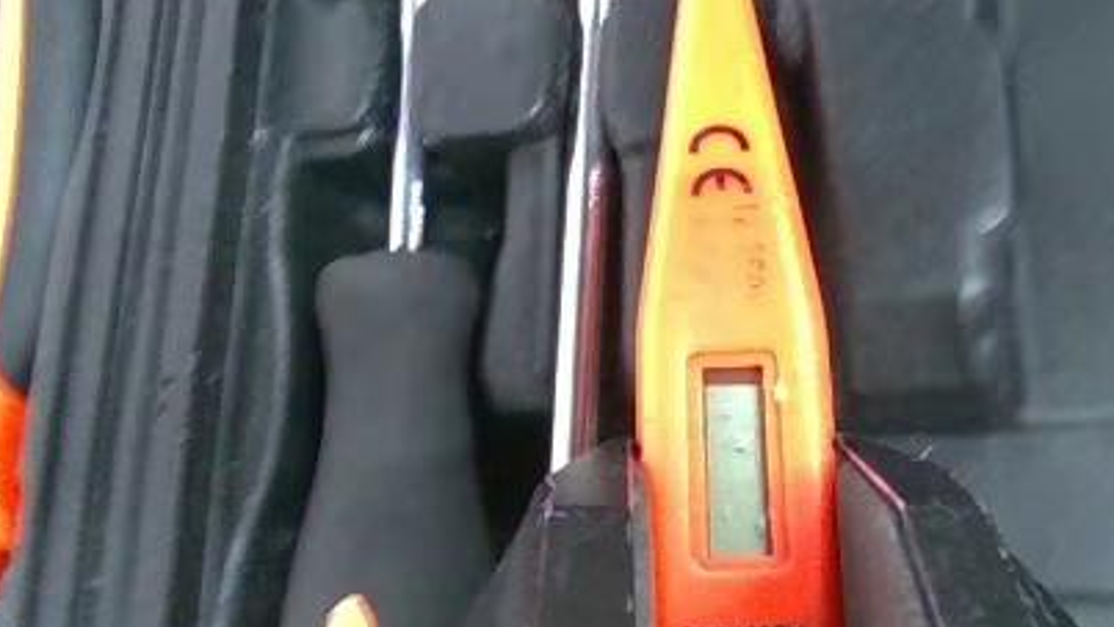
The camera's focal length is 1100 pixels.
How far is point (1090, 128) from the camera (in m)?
0.123
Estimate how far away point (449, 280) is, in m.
0.121
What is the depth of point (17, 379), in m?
0.128
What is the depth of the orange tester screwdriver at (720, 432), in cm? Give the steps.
True size: about 1.7 cm
Edge pixels: (636, 435), (832, 429)
Size in pixels = sqrt((832 - 636)^2 + (435 - 429)^2) = 196 px
Depth = focal length * true size / size in pixels = 1100 * 1.7 / 196 = 9.5 cm
